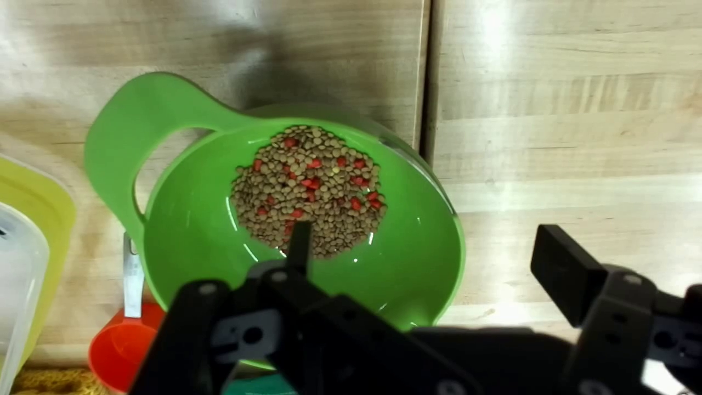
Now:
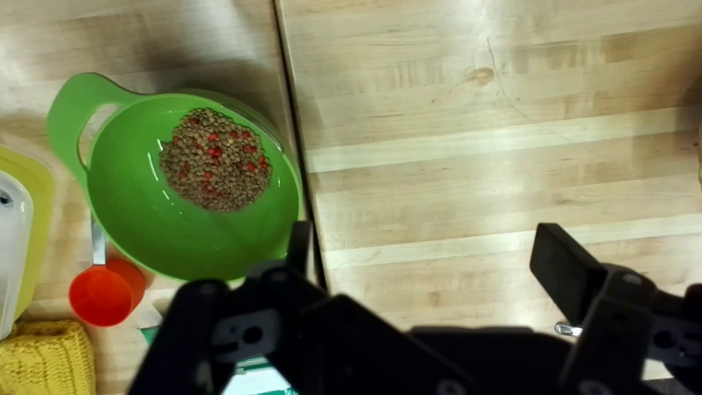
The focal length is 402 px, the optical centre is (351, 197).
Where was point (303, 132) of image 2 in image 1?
[433, 162]
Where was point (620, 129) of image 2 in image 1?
out of view
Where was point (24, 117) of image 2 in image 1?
[35, 117]
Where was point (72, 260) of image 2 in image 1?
[90, 302]
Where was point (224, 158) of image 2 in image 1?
[322, 192]
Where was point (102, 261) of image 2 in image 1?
[136, 313]
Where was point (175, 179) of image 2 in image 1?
[250, 215]
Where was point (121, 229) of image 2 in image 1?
hidden
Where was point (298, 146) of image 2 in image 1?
hidden
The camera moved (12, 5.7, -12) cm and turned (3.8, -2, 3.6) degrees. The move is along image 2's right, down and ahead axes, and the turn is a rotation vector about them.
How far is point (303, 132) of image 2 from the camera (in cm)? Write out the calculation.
Same point in image 1: (433, 162)
Lens distortion: small
Corrected for the turn = (433, 162) rotated by (-3.8, 2, -3.6) degrees = (446, 183)
Disparity in x = 446 − 303 = 143 px
Pixels from centre = 446 − 351 = 95 px
Depth = (focal length × move right − pixels from centre × move ahead) / disparity = (402 × 12 − 95 × (-12)) / 143 = (4824 − (-1140)) / 143 = 5964 / 143 = 41.7 cm
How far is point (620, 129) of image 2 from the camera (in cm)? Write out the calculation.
Same point in image 1: out of view, so can't triangulate
Depth ≈ 42.1 cm
